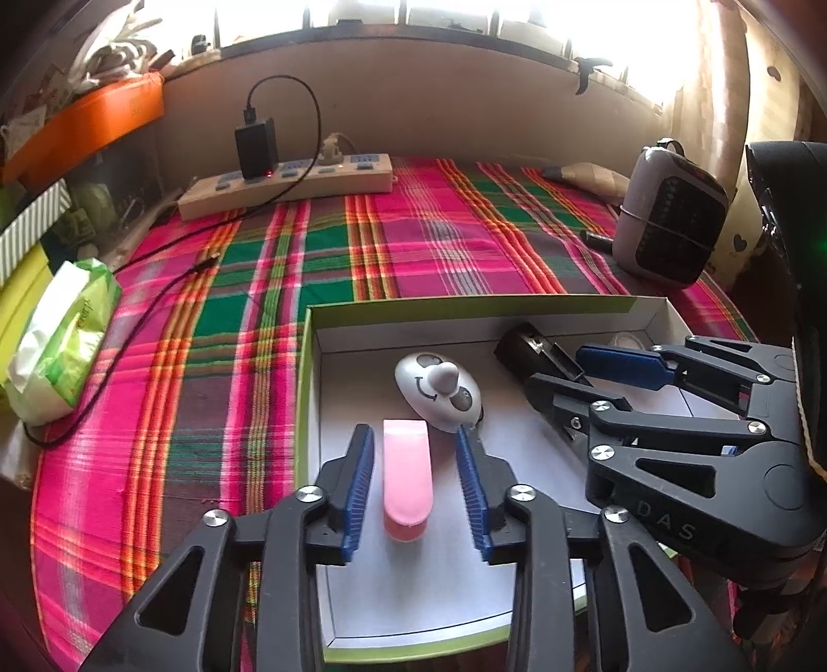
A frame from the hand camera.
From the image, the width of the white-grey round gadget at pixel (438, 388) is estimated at 1 in.
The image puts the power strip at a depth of 12 in.
